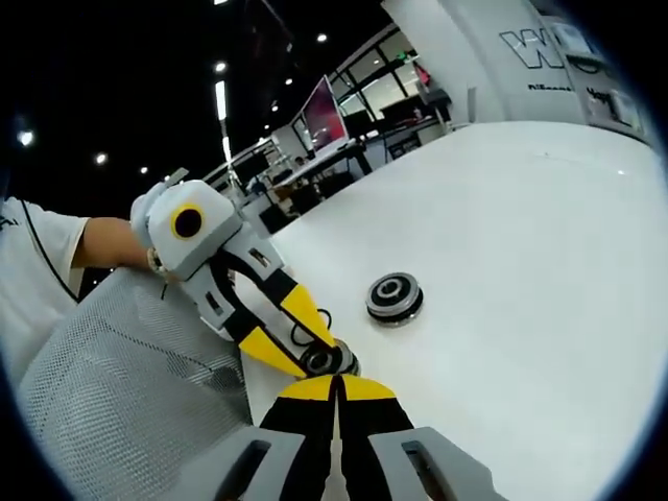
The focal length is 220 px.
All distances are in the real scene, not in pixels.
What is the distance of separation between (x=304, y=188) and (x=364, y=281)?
2.604 meters

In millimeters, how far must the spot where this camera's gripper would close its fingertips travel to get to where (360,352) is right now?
30

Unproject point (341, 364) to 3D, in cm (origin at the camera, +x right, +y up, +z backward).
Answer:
(0.3, -6.3, -12.8)

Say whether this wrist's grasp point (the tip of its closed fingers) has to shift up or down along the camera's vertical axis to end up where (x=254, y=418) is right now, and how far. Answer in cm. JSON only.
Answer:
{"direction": "down", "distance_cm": 6.5}

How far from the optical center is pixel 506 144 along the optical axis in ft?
1.080

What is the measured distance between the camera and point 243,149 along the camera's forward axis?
3866 millimetres

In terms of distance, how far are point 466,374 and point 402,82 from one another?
10.862 feet

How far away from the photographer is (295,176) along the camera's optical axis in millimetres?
589

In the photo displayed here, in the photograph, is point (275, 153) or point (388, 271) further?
point (275, 153)

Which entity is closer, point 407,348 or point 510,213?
point 407,348

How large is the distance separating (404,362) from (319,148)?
817 millimetres

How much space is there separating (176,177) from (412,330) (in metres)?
3.946

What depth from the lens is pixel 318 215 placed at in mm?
489

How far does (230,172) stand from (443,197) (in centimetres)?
450.4

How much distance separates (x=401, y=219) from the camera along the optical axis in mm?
282

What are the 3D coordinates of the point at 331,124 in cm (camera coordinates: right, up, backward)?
(-1.9, 43.8, -59.8)

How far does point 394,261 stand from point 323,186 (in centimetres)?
241.1

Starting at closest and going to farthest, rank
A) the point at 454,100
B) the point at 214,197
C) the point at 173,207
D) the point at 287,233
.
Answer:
the point at 173,207
the point at 214,197
the point at 287,233
the point at 454,100

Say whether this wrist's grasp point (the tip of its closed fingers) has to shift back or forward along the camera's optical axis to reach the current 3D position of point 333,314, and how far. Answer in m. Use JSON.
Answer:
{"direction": "forward", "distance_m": 0.075}

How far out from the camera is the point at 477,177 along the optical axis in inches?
10.68

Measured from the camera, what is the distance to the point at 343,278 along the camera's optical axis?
240mm

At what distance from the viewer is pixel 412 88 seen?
2.078 metres

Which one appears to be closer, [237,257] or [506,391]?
[506,391]

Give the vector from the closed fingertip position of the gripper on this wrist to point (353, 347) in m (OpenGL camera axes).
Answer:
(0.008, -0.002, -0.034)

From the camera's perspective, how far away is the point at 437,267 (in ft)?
0.591

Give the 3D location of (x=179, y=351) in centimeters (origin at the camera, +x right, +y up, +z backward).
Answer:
(-16.8, -9.3, -17.7)

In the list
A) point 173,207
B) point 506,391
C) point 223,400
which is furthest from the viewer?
point 223,400
